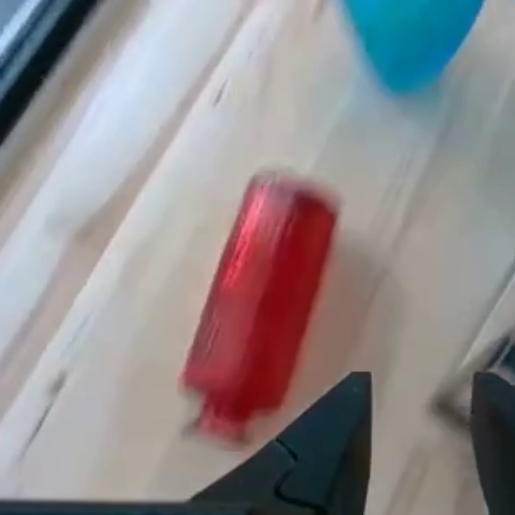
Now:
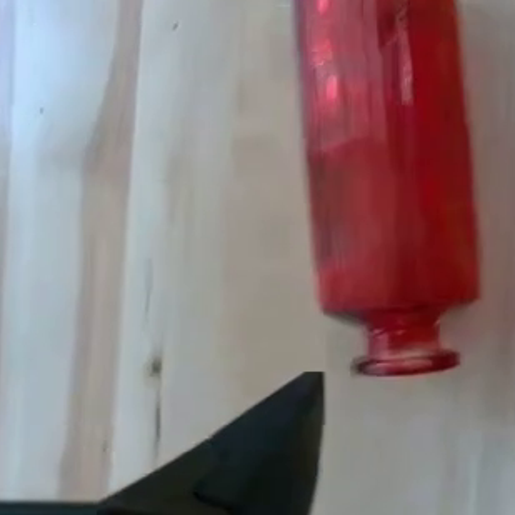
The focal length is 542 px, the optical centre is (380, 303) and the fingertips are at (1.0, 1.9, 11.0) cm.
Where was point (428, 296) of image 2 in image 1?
[248, 393]
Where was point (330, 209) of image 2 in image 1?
[214, 322]
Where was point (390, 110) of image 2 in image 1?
[269, 279]
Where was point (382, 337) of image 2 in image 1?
[211, 409]
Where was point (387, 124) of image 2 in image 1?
[265, 286]
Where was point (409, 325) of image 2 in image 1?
[223, 408]
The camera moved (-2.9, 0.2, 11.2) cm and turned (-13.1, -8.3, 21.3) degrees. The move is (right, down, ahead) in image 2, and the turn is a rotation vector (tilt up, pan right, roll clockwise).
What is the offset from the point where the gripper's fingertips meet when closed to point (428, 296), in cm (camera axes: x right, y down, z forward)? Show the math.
Match in image 1: (248, 393)
Lens distortion: small
Corrected for the turn = (248, 393) rotated by (13.1, 8.3, -21.3) degrees = (347, 296)
Shift in x = 347 - 428 = -81 px
Pixels from centre = 347 - 380 = -33 px
Depth = (focal length · move right - pixels from centre · move ahead) / shift = (542 · (-2.9) - (-33) · 11.2) / (-81) = (-1571.8 - (-369.6)) / (-81) = -1202.2 / (-81) = 14.8 cm
Right of the camera = (x - centre x) · depth / focal length = (428 - 380) · 14.8 / 542 = 1.3 cm
Down from the camera = (y - centre y) · depth / focal length = (296 - 303) · 14.8 / 542 = -0.2 cm
Offset = (right, down, depth) - fingertips = (1.3, -0.2, 14.8) - (1.0, 1.9, 11.0) = (0.3, -2.1, 3.8) cm
Between the fingers? no
